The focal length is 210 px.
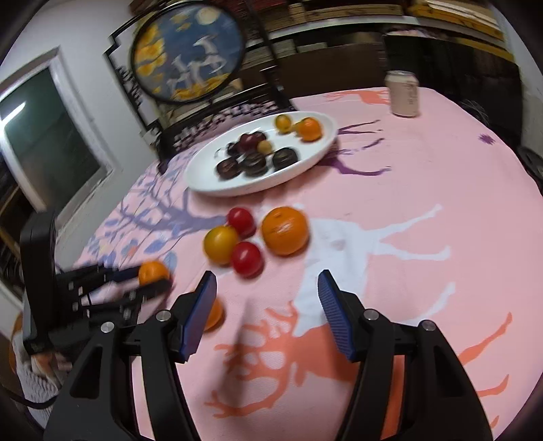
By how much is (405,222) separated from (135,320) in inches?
9.95

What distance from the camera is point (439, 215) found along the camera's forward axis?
0.494 feet

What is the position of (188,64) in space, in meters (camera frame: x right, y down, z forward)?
(-0.199, -0.389, 0.382)

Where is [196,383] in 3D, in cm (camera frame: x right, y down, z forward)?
(-5.7, 12.7, 12.1)

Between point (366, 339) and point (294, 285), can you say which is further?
point (294, 285)

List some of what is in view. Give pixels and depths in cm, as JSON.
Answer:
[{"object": "plate", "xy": [207, 178], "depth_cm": 33.5}, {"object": "drink can", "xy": [404, 93], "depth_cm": 27.1}, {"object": "orange", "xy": [285, 231], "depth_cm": 17.2}, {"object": "black stand", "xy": [188, 53], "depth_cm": 36.1}]

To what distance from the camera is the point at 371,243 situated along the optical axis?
165mm

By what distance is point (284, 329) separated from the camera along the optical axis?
0.141 metres

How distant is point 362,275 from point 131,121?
158.0 centimetres

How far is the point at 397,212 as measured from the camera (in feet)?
0.575

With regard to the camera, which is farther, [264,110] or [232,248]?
[264,110]

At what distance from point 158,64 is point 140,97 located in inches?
4.16

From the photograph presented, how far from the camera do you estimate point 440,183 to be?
0.174 meters

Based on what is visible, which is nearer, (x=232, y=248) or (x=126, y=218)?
(x=232, y=248)

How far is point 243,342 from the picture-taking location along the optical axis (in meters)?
0.142

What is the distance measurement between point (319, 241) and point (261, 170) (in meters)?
0.139

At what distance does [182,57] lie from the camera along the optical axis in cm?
36.4

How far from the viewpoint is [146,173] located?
538mm
